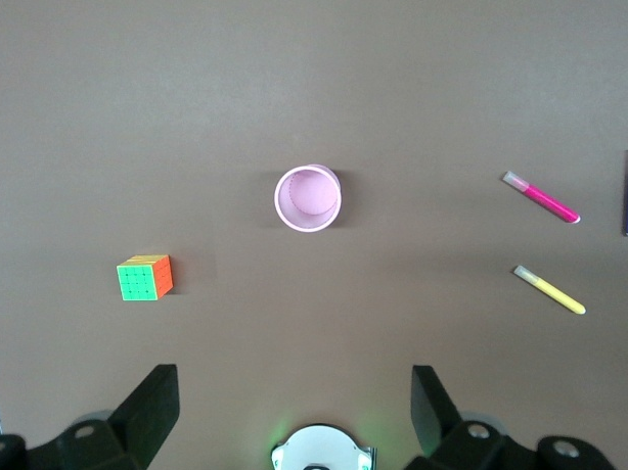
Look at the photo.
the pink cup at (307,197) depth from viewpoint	0.627 m
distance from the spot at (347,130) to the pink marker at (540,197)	0.308 m
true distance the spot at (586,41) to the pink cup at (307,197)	0.448 m
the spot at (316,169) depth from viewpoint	0.539 m
